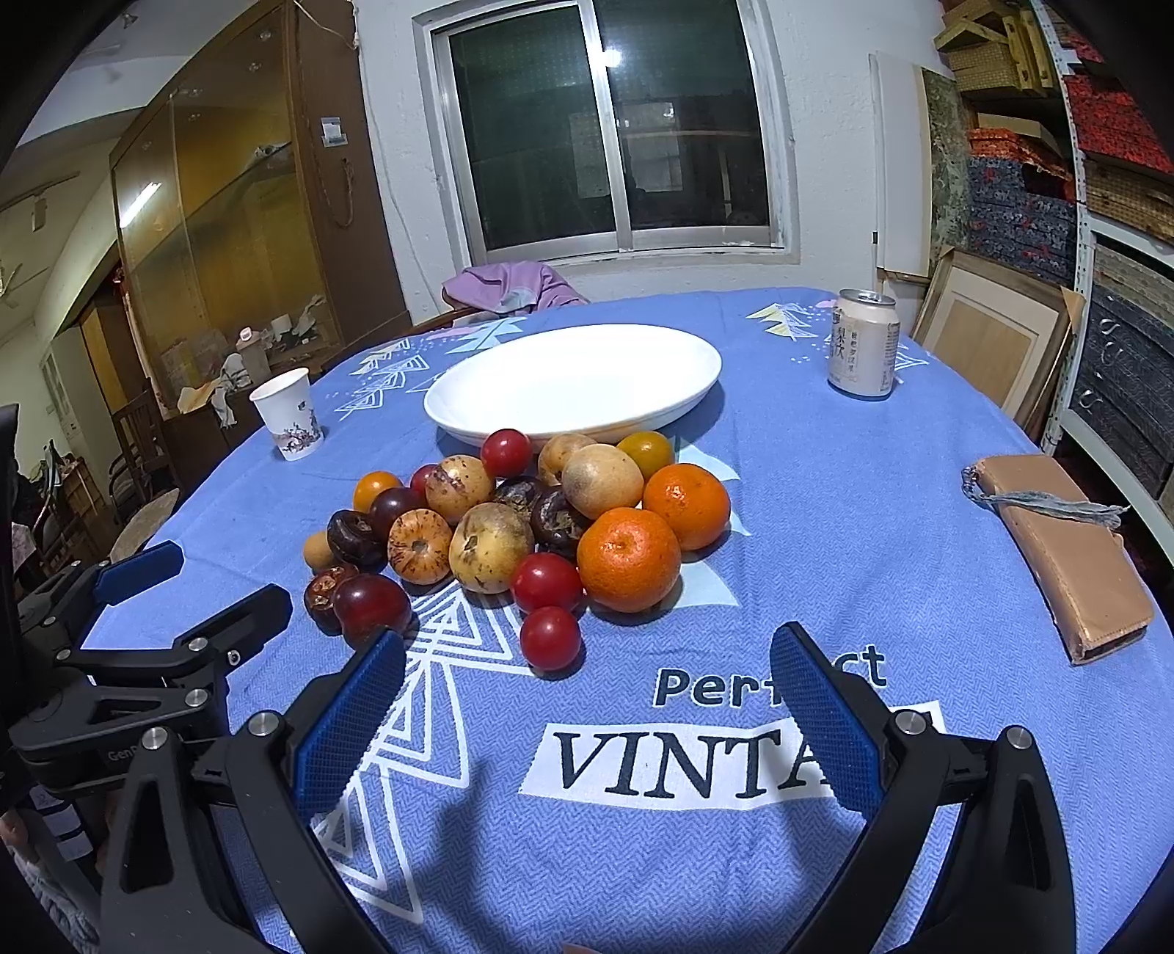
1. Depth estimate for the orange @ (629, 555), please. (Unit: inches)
7.4in.
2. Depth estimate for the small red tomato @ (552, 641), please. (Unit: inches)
6.9in.
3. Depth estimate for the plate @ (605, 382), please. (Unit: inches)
16.2in.
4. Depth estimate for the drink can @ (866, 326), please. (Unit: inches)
12.0in.
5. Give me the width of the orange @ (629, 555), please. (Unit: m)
0.045m.
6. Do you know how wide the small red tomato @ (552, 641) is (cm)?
2.5cm.
